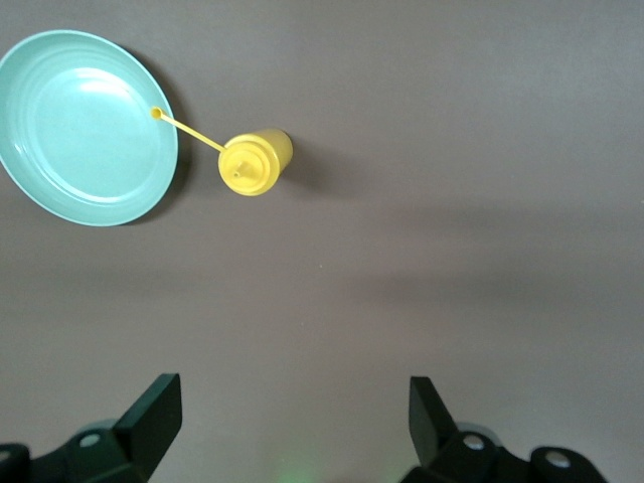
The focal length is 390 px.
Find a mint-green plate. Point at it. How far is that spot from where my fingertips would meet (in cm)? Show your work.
Where the fingertips would meet: at (299, 385), depth ≈ 16.4 cm
Mint-green plate: at (86, 150), depth ≈ 43.2 cm
Ahead = object depth − fingertip depth = 43.2 − 16.4 = 26.8 cm
Right of the fingertips ≈ -25.6 cm
Down from the fingertips ≈ -16.4 cm
Distance = √(ahead² + right² + down²) = √(26.8² + (-25.6)² + (-16.4)²) = 40.5 cm
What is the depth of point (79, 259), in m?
0.480
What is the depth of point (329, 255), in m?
0.472
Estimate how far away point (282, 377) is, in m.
0.529
